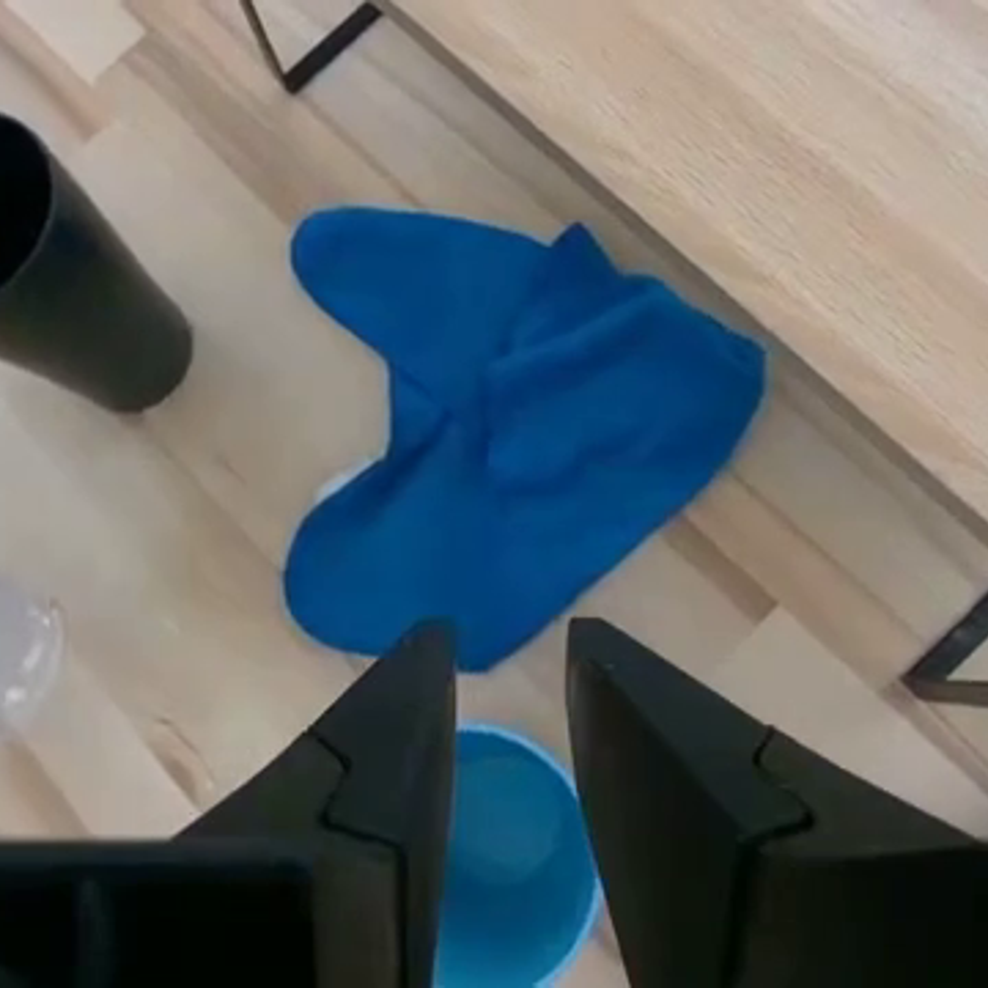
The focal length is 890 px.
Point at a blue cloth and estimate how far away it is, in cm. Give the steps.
Location: (574, 388)
Edge pixels: (499, 660), (534, 241)
Apparent span = √((534 - 499)² + (660 - 241)²) = 420 px
Physical span ≈ 18.2 cm
Depth = focal length × physical span / apparent span = 890 × 18.2 / 420 = 38.6 cm
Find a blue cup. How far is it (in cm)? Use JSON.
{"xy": [520, 868], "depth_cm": 34.1}
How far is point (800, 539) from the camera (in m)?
0.359
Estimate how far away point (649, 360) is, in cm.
35.7
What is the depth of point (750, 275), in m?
0.234
